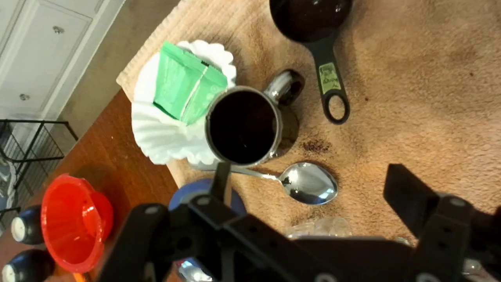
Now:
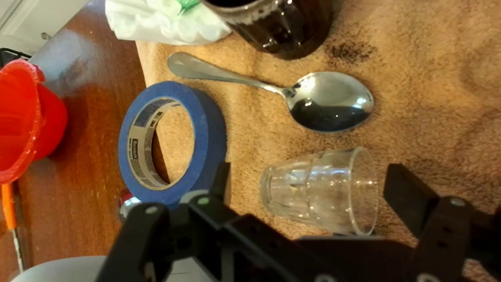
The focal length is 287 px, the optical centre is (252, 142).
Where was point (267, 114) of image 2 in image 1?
[271, 192]
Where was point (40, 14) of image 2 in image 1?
[14, 78]
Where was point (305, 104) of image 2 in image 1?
[295, 188]
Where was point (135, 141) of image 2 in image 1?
hidden
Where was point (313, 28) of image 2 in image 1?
[289, 143]
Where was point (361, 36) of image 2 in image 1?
[320, 135]
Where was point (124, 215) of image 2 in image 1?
[185, 276]
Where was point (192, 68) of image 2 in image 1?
[207, 164]
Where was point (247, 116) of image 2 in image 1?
[257, 195]
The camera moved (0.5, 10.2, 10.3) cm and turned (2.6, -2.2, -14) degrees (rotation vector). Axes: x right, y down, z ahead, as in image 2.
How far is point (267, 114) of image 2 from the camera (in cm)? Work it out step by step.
Same point in image 1: (271, 192)
Lens distortion: small
Corrected for the turn = (271, 192) rotated by (-2.6, 2.2, 14) degrees = (268, 210)
Disparity in y = 210 - 114 = 96 px
Pixels from centre = 210 - 142 = 68 px
Depth = (focal length × move down - pixels from centre × move ahead) / disparity = (287 × 10.2 - 68 × 10.3) / 96 = (2927.4 - 700.4) / 96 = 2227 / 96 = 23.2 cm
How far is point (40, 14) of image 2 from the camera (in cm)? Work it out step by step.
Same point in image 1: (14, 78)
Lens distortion: small
Corrected for the turn = (14, 78) rotated by (-2.6, 2.2, 14) degrees = (55, 41)
Disparity in y = 41 - 14 = 27 px
Pixels from centre = 41 - 142 = -101 px
Depth = (focal length × move down - pixels from centre × move ahead) / disparity = (287 × 10.2 - (-101) × 10.3) / 27 = (2927.4 - (-1040.3)) / 27 = 3967.7 / 27 = 147.0 cm
